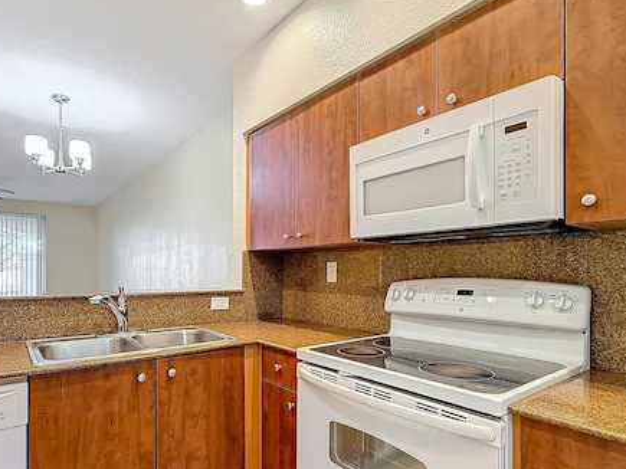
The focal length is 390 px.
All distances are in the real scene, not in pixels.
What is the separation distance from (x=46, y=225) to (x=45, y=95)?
15.6 feet

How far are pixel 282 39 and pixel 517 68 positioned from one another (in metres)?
1.40

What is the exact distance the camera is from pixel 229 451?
1727mm

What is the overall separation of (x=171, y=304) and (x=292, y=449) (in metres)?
1.07

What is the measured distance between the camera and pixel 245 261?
2547 mm

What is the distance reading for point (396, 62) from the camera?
5.58 ft

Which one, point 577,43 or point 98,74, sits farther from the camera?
point 98,74

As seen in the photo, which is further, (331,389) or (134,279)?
(134,279)

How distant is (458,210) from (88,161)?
306cm

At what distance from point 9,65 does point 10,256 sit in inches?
204

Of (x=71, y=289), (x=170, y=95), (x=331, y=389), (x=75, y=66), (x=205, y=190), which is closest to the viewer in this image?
(x=331, y=389)

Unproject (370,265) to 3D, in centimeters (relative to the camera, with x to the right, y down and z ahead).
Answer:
(30, 18, 214)

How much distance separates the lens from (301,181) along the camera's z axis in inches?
83.6

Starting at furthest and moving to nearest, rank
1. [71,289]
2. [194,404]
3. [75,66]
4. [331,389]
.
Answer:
[71,289] → [75,66] → [194,404] → [331,389]

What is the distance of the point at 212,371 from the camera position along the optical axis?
1.70 metres

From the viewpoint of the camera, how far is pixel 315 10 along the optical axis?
6.92 ft

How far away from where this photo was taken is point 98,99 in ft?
10.1

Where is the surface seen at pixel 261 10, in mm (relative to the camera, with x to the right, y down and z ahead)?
(-296, -1208, 2225)

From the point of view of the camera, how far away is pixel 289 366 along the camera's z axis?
168cm

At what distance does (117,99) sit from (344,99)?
214 centimetres

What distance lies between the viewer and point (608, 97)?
45.0 inches

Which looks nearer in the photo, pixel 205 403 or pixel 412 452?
pixel 412 452

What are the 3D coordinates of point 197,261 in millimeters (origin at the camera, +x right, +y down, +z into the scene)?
(-1195, 286, 3902)
